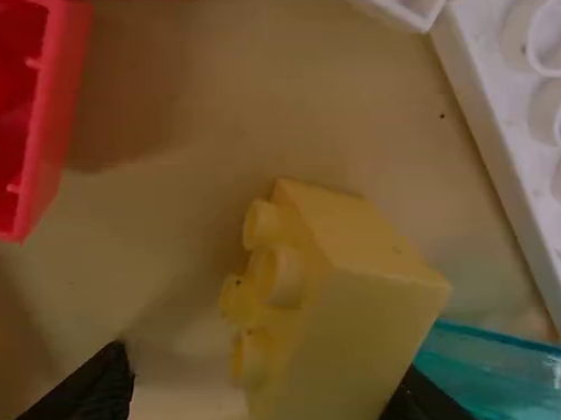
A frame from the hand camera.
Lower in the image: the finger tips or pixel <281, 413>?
Pixel <281, 413>

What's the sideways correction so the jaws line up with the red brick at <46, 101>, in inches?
left by 0.9

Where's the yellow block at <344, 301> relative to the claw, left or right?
right

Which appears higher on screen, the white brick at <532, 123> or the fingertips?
The white brick at <532, 123>

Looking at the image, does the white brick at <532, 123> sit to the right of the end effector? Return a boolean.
True

